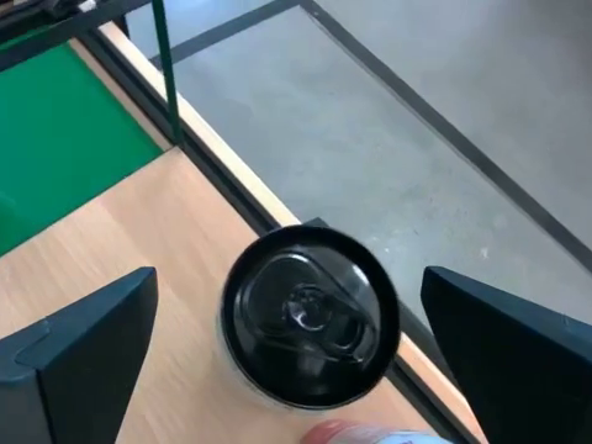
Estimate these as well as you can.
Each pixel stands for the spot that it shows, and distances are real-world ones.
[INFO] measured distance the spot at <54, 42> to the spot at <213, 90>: 4 feet.
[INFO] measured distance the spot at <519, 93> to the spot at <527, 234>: 2 feet.
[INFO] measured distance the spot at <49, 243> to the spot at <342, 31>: 5 feet.
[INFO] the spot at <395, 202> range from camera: 4 feet.
